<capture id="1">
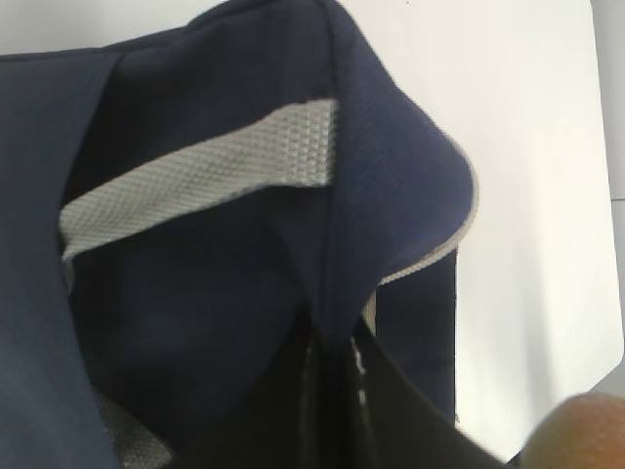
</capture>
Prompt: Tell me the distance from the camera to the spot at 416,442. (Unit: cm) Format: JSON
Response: {"answer_cm": 6.6}

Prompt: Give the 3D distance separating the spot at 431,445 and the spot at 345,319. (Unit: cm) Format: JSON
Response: {"answer_cm": 4.3}

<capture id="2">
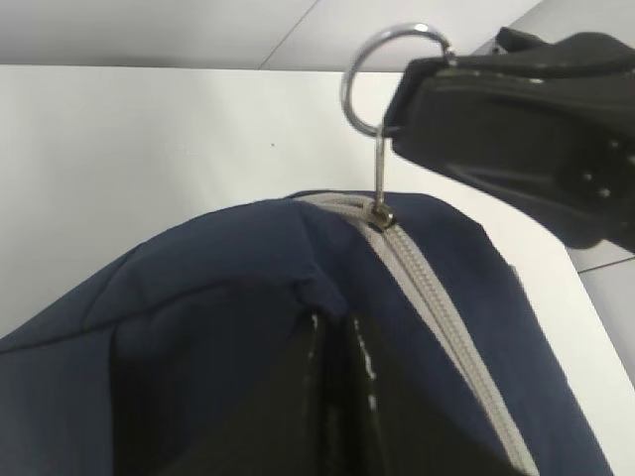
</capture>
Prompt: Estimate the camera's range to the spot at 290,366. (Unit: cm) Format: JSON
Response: {"answer_cm": 9.1}

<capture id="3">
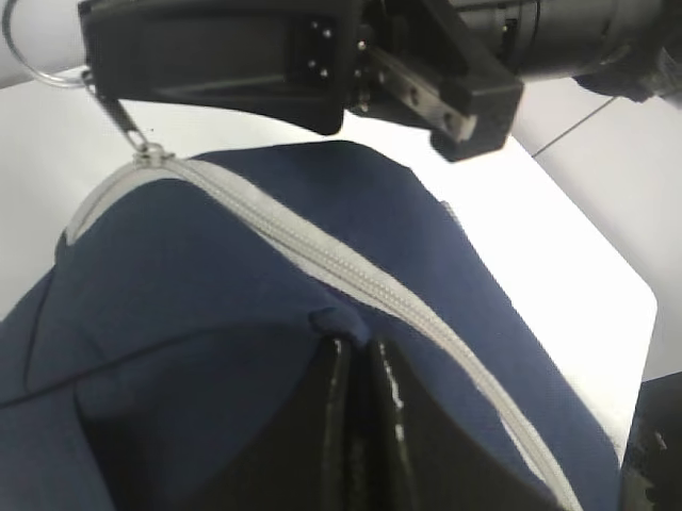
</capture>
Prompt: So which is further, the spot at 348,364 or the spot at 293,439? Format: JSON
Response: {"answer": "spot at 348,364"}

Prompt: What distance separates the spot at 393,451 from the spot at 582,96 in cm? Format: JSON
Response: {"answer_cm": 63.3}

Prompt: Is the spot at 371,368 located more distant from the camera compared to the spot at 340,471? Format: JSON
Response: {"answer": true}

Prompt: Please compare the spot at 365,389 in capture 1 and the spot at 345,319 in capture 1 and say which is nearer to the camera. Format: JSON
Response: {"answer": "spot at 365,389 in capture 1"}

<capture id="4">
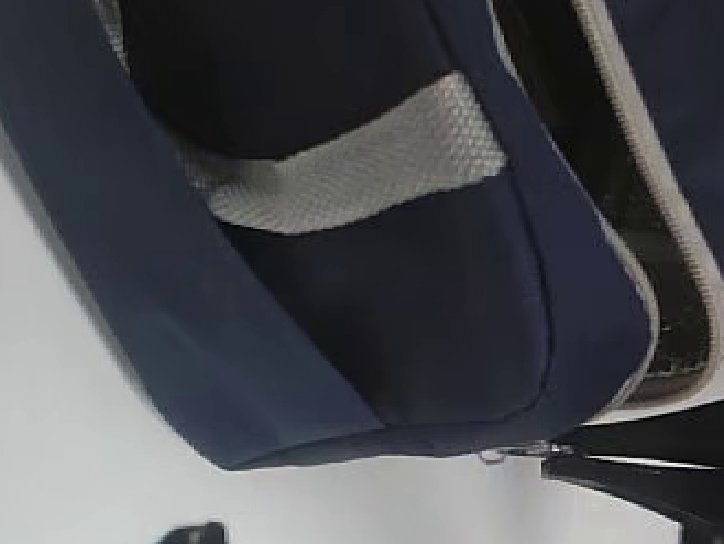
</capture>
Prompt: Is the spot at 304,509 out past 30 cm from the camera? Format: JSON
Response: {"answer": true}

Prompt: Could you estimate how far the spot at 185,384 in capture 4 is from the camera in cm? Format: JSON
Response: {"answer_cm": 31.9}

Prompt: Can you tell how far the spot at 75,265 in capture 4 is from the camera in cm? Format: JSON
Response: {"answer_cm": 33.8}

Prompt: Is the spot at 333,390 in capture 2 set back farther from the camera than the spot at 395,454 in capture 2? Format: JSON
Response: {"answer": true}

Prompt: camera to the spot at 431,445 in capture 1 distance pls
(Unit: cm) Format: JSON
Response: {"answer_cm": 6.6}

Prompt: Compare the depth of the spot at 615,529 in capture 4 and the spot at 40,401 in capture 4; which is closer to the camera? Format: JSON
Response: {"answer": "spot at 40,401 in capture 4"}

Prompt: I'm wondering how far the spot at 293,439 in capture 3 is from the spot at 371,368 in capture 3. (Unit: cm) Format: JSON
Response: {"answer_cm": 2.6}

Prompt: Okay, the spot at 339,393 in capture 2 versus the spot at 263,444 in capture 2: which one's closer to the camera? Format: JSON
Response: {"answer": "spot at 263,444 in capture 2"}

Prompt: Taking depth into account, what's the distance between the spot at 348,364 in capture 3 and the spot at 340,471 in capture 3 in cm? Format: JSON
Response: {"answer_cm": 3.1}

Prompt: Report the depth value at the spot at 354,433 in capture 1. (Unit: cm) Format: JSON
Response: {"answer_cm": 7.0}

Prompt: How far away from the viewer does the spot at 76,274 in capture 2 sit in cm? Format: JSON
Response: {"answer_cm": 29.4}

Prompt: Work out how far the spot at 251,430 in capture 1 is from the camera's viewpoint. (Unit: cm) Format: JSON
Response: {"answer_cm": 7.0}

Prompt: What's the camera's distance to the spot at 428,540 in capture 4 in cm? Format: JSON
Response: {"answer_cm": 39.6}

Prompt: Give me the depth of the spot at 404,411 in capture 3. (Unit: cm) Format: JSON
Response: {"answer_cm": 8.6}

